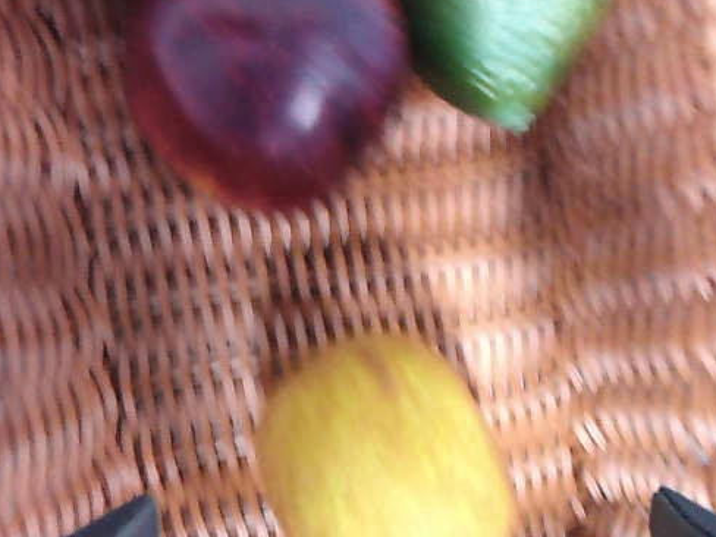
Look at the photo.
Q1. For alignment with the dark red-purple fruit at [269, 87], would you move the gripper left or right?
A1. Left

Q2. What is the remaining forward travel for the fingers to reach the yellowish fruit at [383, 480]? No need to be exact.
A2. 1 in

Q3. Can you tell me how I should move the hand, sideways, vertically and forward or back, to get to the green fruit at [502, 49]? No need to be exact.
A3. Right 1 in, up 3 in, forward 2 in

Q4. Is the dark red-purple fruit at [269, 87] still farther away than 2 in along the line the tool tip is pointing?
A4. No

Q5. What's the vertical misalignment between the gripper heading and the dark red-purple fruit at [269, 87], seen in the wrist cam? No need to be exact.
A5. Up 3 in

